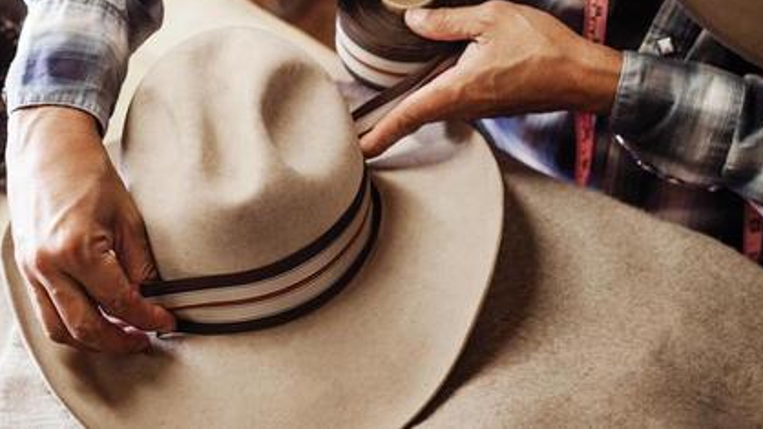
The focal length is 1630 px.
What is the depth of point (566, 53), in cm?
111.9
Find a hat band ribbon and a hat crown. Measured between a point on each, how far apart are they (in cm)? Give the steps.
Hat band ribbon: pixel (276, 278), depth ≈ 102.3 cm
Hat crown: pixel (238, 154), depth ≈ 102.7 cm
Offset across the image ≈ 8.2 cm
Depth offset = 102.7 - 102.3 = 0.4 cm
Total distance = √(offset across the image² + depth offset²) = √(8.2² + 0.4²) = 8.2 cm
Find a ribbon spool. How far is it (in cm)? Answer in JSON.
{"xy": [386, 24], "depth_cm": 114.8}
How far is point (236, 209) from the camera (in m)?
1.00
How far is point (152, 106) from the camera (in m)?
1.05
